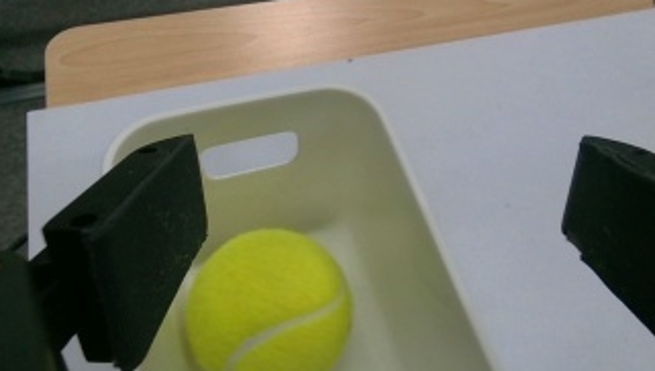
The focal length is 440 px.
As seen in the photo, which lies farther from the camera: the point at [433, 90] or the yellow tennis ball seen at [268, 312]? -> the point at [433, 90]
As seen in the photo, which lies farther from the camera: the white tray seen at [398, 174] or the point at [333, 219]? -> the point at [333, 219]
As seen in the photo, which lies farther from the camera: the point at [623, 21] or the point at [368, 316]? -> the point at [623, 21]
Determine whether the point at [49, 282] is located at a distance greater than 5.2 cm from the camera. Yes or no? -> yes
The point at [653, 204] is how far from the camera? -> about 7.1 cm
Give the depth of the point at [160, 286] relative to the camera. -> about 8.3 cm
